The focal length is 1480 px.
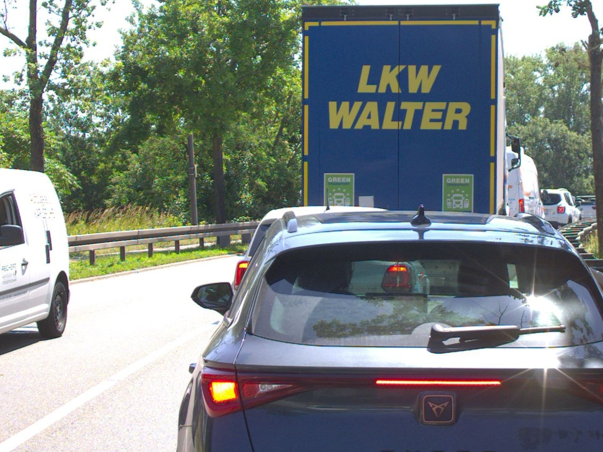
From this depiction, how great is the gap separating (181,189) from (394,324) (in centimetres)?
4871

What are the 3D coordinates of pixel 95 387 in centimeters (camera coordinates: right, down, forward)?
(-164, 128, 1183)

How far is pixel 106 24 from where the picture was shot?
95.5ft

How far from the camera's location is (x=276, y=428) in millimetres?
4601

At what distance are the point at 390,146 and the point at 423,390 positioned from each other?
15072mm

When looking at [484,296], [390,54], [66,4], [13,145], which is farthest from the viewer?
[13,145]

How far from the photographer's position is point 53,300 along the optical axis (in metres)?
15.2

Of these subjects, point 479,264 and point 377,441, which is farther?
point 479,264

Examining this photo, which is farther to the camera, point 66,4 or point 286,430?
point 66,4

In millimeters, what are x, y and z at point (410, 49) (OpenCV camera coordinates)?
(1410, -2278, 19278)

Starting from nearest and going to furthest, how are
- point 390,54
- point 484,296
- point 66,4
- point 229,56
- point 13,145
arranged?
1. point 484,296
2. point 390,54
3. point 66,4
4. point 229,56
5. point 13,145

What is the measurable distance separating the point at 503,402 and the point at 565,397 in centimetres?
19

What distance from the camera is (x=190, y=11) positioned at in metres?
38.4

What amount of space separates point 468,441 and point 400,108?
49.3 feet

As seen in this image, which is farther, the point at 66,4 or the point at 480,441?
the point at 66,4

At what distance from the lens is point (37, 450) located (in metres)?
8.91

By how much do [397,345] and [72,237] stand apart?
38.2ft

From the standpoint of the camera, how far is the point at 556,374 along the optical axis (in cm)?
460

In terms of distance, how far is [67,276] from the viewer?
51.4 ft

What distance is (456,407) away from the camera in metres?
4.51

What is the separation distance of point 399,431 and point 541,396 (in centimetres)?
44

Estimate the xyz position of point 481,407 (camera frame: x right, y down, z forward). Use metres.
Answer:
(0.54, 0.54, 4.45)

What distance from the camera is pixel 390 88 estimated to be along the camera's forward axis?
1934 cm
